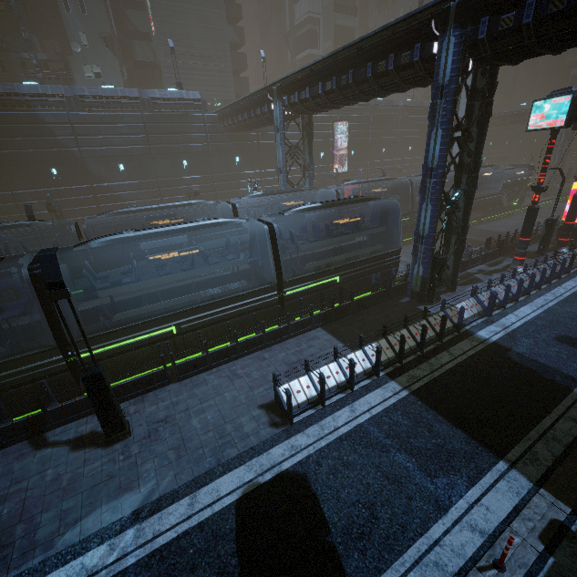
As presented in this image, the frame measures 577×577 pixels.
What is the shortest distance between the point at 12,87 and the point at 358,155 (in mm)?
38094

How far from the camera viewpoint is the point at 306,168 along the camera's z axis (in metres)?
25.0

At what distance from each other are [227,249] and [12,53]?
39.3 m

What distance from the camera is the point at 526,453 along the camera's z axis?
297 inches

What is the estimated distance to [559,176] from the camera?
4846 cm

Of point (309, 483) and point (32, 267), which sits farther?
point (32, 267)

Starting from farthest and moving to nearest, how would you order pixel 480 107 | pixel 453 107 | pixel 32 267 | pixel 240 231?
pixel 240 231
pixel 480 107
pixel 453 107
pixel 32 267

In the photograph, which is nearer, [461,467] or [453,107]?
[461,467]

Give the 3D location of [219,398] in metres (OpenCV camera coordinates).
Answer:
(-2.36, 3.76, 9.94)

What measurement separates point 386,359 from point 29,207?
21557 millimetres

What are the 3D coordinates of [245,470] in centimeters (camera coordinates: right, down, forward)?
(-112, 475, 758)

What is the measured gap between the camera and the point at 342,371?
32.9 feet

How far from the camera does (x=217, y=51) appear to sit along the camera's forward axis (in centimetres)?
3905

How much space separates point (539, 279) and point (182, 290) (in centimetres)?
1905

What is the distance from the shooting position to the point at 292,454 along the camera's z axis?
7924 millimetres

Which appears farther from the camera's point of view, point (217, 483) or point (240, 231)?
point (240, 231)

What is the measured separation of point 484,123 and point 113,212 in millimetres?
18680

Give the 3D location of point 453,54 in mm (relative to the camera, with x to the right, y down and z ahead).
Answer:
(6159, -8740, 10881)

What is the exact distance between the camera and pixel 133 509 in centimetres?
691

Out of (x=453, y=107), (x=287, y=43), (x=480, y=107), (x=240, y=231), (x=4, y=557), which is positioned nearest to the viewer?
(x=4, y=557)

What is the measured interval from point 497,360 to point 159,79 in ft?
160

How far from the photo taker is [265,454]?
314 inches

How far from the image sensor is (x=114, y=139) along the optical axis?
91.2 feet
